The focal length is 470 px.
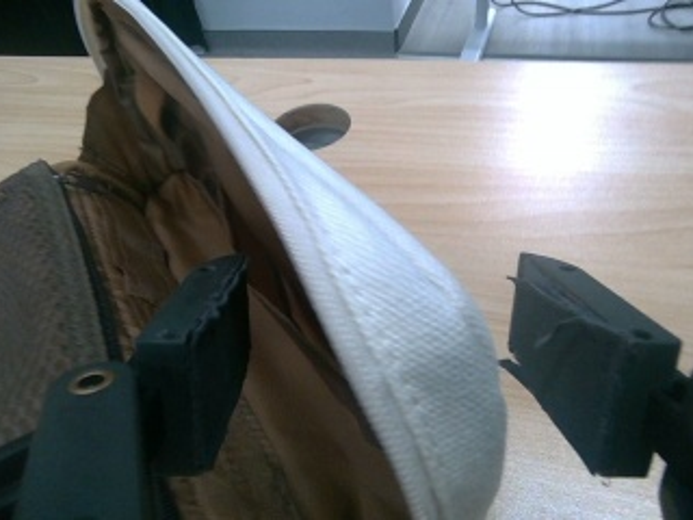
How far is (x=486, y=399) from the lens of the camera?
0.216 feet

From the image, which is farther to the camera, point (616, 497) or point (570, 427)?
point (616, 497)

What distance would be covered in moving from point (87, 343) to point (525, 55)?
1.677 m

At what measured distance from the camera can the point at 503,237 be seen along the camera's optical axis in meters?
0.209

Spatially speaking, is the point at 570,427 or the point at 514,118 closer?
the point at 570,427

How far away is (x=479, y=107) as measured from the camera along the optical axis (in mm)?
277

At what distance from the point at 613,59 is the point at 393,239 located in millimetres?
1716

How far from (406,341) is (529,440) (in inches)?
4.47

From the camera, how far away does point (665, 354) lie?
0.066 meters

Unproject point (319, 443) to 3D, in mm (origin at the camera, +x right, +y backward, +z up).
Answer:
(-9, -152, -59)

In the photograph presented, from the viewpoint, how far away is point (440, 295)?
66 millimetres

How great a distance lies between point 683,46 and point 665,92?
1.560 metres

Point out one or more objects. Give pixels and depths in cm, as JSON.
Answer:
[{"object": "open brown pencil case", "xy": [187, 215], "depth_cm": 22.6}]

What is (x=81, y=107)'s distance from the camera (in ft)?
1.123

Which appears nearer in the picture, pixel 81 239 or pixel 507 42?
pixel 81 239

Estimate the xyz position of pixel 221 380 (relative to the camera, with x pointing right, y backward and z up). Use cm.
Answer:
(-2.1, -7.9, -2.0)

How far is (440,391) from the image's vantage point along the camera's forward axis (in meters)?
0.062

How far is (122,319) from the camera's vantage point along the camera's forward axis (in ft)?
0.468
